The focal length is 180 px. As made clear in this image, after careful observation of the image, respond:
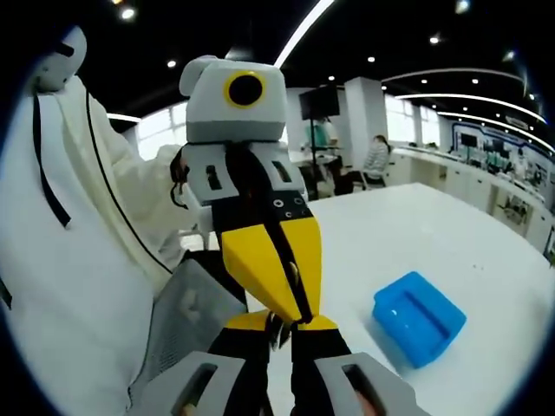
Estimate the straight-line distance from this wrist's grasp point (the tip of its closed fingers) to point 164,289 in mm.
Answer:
199

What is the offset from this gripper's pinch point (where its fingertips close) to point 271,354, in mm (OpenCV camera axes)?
(-17, 156, 123)

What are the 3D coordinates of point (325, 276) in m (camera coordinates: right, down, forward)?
(0.107, 0.124, 0.405)

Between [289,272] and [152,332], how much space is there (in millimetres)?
212

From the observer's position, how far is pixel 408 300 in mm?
282

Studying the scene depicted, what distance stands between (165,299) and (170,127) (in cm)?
485.2

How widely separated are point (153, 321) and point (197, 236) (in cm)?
88.7

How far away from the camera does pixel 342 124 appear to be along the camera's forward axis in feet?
13.32

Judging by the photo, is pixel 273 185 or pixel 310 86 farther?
pixel 310 86

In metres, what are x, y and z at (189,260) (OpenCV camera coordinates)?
(-0.155, 0.065, 0.287)

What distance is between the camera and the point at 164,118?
3.39 m

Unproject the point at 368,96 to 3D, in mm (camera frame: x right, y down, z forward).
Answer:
(1970, -2777, 2986)

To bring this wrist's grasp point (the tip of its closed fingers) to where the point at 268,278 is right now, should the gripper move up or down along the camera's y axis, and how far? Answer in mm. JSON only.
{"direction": "up", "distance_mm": 40}

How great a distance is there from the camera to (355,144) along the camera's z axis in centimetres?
385.2

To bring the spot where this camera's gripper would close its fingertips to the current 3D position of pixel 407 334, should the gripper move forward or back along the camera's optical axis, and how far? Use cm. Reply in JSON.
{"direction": "forward", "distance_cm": 6.2}

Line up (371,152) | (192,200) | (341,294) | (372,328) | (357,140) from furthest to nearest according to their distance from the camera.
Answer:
(357,140) → (371,152) → (341,294) → (372,328) → (192,200)

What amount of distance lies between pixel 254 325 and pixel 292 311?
0.03 meters

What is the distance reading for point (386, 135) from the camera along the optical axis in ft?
11.52

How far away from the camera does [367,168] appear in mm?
2040

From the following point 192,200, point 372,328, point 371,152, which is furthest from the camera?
point 371,152

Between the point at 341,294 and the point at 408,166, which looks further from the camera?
the point at 408,166

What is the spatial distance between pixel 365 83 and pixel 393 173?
2128mm

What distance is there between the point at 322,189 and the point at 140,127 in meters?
4.81

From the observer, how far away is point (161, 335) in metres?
0.17

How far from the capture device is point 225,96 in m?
0.10

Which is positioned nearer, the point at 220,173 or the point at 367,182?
the point at 220,173

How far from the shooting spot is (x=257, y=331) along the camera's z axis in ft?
0.24
